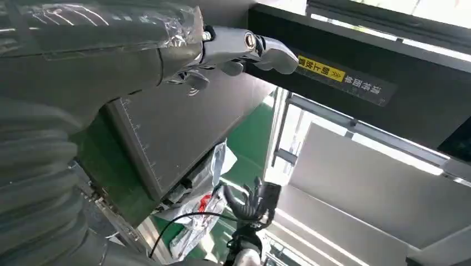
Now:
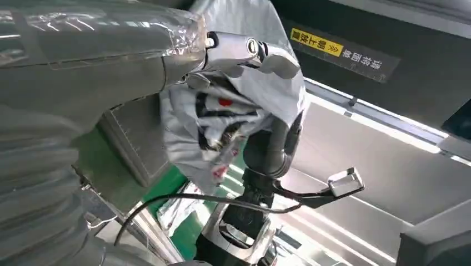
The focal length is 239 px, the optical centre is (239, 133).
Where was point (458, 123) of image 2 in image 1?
[455, 145]
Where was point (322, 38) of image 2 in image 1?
[325, 65]
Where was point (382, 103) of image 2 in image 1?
[383, 126]
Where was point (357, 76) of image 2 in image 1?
[359, 99]
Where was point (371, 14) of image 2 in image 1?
[370, 45]
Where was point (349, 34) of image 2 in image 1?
[350, 62]
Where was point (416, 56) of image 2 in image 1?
[412, 83]
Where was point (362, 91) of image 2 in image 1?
[363, 113]
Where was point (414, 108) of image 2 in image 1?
[412, 130]
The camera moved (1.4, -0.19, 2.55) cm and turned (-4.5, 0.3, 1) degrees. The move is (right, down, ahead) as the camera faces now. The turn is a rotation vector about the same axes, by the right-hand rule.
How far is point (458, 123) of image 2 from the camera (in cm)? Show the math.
Match in image 1: (455, 145)
Lens distortion: small
Corrected for the turn = (455, 145) rotated by (4.5, -0.3, -1) degrees = (453, 122)
Shift in x = 453 - 458 = -5 px, too small to triangulate
Estimated depth ~ 33.8 cm
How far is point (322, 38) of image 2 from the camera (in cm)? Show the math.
Match in image 1: (325, 65)
Lens distortion: small
Corrected for the turn = (325, 65) rotated by (4.5, -0.3, -1) degrees = (324, 43)
Shift in y = 43 - 38 = 5 px, too small to triangulate
Estimated depth ~ 37.8 cm
